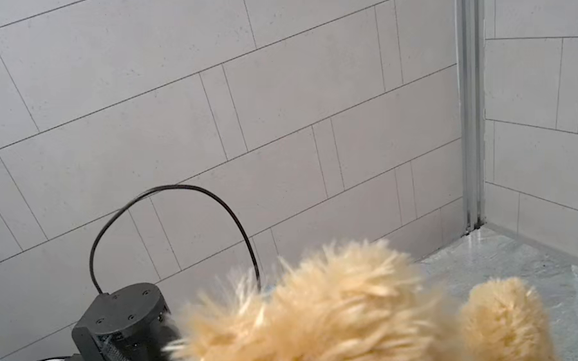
Of the surface at (143, 316) and the surface at (463, 6), the shallower in depth is the surface at (143, 316).
Of the surface at (134, 119) and the surface at (458, 214), the shallower in depth is the surface at (134, 119).
Of the surface at (494, 170) and the surface at (263, 173), the shallower in depth is the surface at (263, 173).
The 3D distance between the surface at (463, 6) and the surface at (47, 157) comes to 72 cm.
Along the camera's viewing axis, the surface at (47, 157) is 62 cm out.
